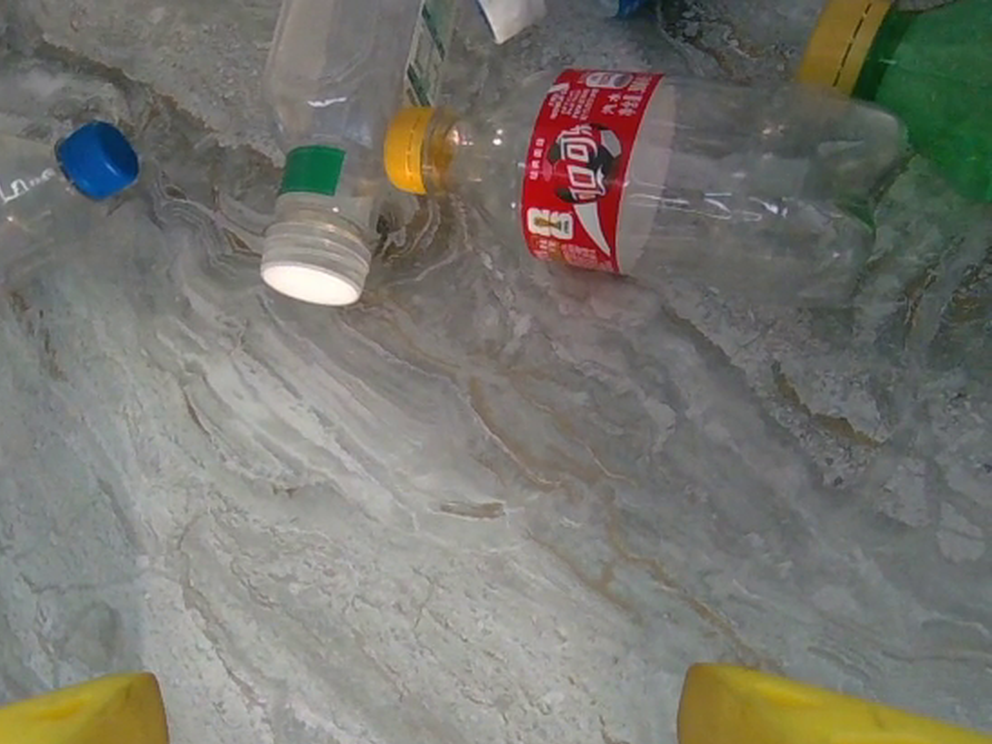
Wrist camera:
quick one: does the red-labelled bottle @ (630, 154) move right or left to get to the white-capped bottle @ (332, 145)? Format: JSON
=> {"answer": "left"}
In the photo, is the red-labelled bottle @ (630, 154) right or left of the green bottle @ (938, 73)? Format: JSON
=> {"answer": "left"}
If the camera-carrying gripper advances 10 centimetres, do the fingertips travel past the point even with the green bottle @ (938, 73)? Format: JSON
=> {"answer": false}
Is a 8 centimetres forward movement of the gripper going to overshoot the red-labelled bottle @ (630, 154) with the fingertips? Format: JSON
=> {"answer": false}
